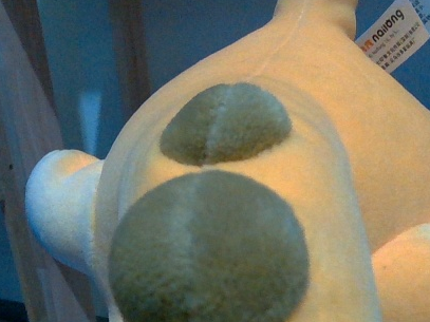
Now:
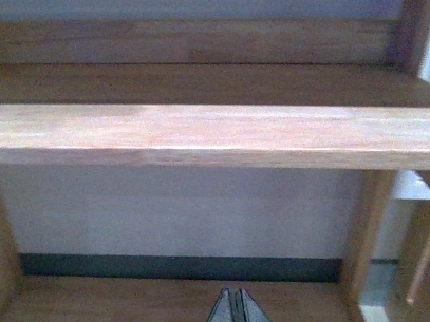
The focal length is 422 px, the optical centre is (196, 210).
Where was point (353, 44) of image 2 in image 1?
out of view
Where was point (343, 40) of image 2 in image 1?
out of view
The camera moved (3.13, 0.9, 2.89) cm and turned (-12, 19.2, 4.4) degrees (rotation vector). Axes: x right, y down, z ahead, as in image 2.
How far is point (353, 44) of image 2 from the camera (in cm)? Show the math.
In image 1: out of view, so can't triangulate
Depth ~ 54.6 cm
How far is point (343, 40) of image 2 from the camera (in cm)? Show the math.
In image 1: out of view, so can't triangulate
Depth ~ 54.5 cm
